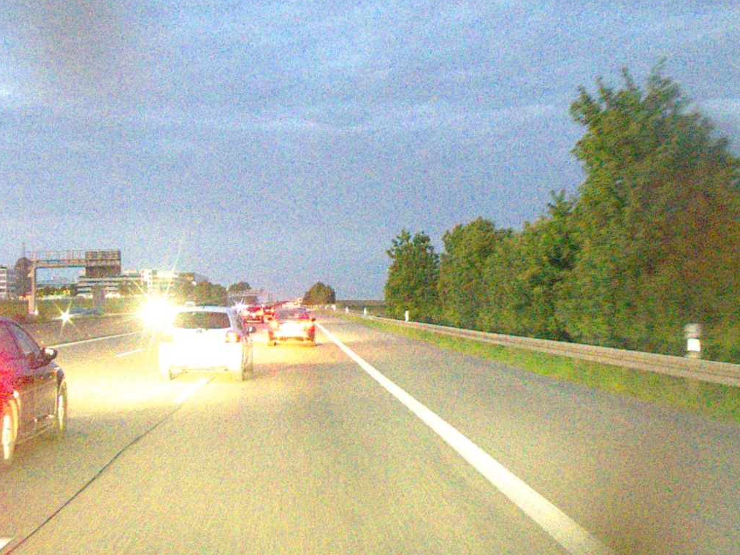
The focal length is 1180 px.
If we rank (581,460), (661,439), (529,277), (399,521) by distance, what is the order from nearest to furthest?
(399,521), (581,460), (661,439), (529,277)

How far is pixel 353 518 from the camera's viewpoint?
8664mm

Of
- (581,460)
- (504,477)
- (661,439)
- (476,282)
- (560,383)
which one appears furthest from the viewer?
(476,282)

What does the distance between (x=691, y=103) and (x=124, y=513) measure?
2687 cm

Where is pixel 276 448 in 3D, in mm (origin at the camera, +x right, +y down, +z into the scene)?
(-1028, 1795, 12896)

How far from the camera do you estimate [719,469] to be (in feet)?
37.9

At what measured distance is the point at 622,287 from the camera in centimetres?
3260

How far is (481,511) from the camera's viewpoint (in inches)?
360

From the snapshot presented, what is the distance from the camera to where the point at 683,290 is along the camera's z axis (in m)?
28.8

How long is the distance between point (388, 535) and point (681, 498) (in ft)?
10.0

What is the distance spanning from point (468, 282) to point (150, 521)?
52507 millimetres

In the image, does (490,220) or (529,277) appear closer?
(529,277)

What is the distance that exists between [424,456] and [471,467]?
3.16ft

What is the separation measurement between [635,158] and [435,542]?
2584 centimetres

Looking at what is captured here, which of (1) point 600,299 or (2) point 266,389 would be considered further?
(1) point 600,299

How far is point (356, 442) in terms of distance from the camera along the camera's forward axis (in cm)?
1372

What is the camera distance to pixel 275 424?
15.8m

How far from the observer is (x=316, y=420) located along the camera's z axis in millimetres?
16371

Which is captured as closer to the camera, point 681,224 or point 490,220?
point 681,224

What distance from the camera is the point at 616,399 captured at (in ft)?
67.1

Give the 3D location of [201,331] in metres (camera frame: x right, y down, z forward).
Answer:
(-3.28, 1.00, 22.79)

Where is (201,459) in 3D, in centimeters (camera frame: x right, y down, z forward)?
(-171, 177, 1192)

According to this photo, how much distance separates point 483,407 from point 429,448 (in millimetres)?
5797
